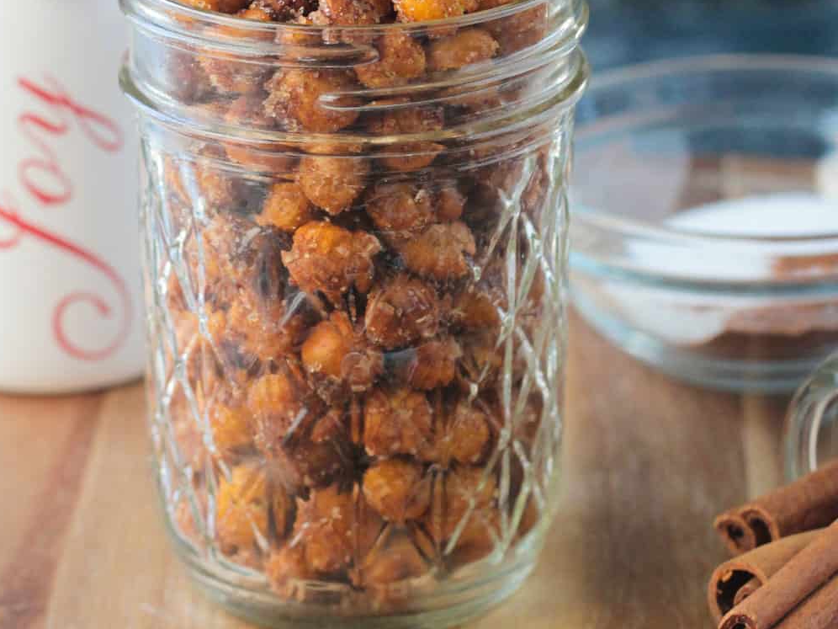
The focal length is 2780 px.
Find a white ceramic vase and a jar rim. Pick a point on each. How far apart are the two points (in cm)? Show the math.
White ceramic vase: at (19, 132), depth ≈ 50.1 cm
Jar rim: at (307, 32), depth ≈ 40.4 cm
Offset across the image ≈ 5.6 cm
Depth offset = 50.1 - 40.4 = 9.7 cm
Straight-line distance = sqrt(offset across the image^2 + depth offset^2) = sqrt(5.6^2 + 9.7^2) = 11.2 cm
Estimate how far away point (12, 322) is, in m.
0.51
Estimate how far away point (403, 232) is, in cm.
41.0
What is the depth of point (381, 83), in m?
0.41
